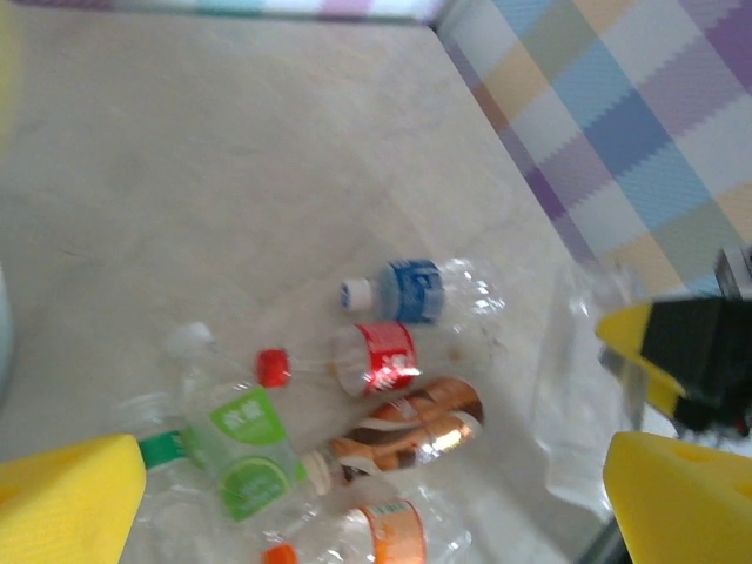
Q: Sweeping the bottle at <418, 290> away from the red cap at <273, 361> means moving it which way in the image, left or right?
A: Right.
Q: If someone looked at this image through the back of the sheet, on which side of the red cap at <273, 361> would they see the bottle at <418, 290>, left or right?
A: Left.
